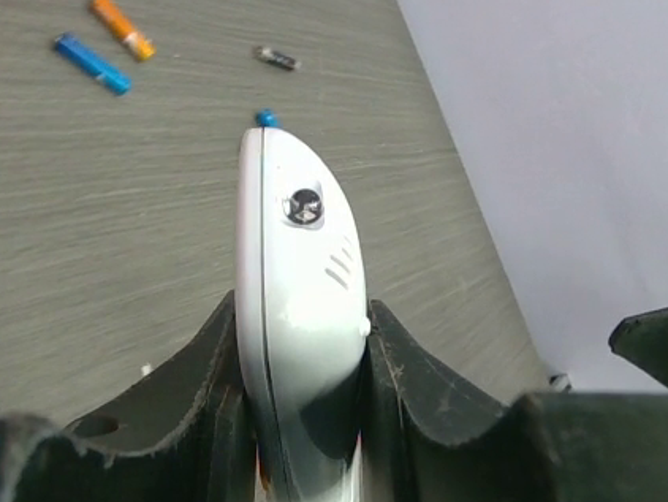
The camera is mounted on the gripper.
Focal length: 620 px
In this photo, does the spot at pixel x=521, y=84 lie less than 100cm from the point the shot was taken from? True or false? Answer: true
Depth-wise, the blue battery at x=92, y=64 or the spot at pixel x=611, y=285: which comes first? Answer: the blue battery at x=92, y=64
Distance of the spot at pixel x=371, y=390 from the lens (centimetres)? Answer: 10.6cm
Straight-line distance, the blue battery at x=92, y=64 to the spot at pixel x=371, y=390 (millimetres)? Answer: 285mm
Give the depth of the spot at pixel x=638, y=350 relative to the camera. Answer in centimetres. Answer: 23.7cm
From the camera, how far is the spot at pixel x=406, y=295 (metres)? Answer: 0.524m
